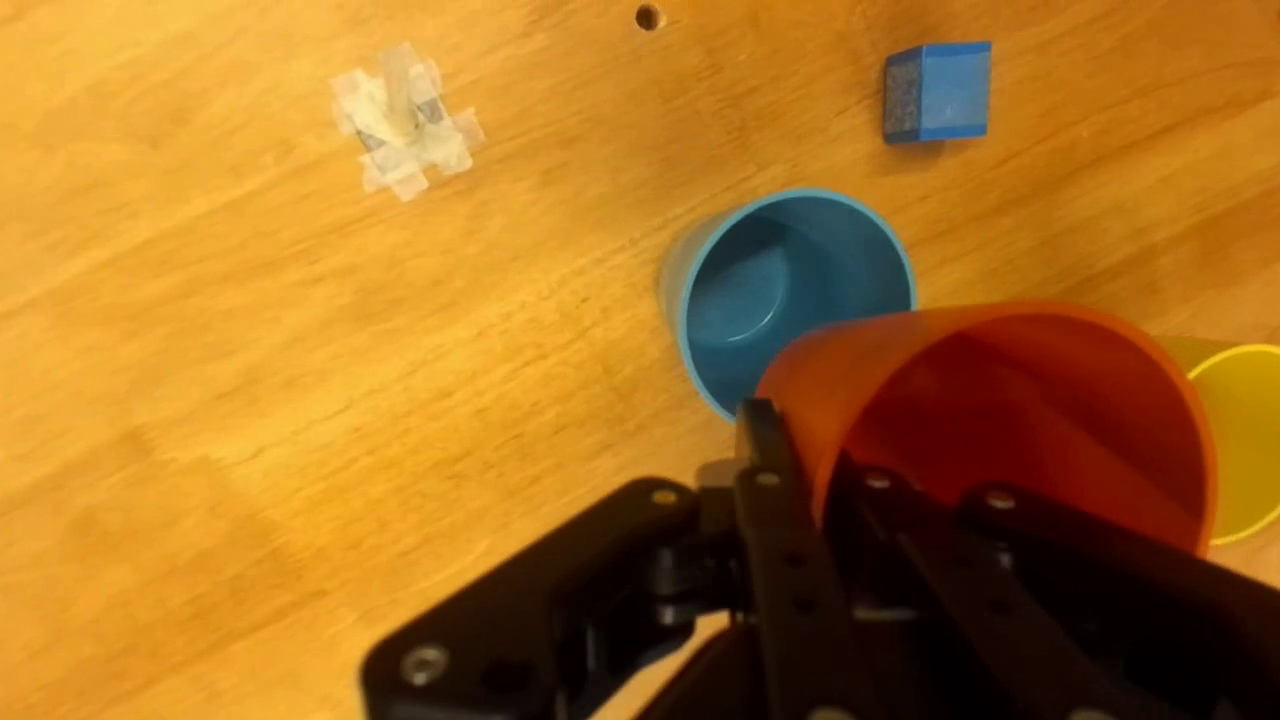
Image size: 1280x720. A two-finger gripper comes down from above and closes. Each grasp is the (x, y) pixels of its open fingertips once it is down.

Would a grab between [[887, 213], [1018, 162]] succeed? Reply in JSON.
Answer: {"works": false, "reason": "misses"}

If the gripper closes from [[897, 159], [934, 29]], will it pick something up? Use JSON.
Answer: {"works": true}

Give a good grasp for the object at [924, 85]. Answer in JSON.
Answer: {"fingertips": [[858, 21], [982, 161]]}

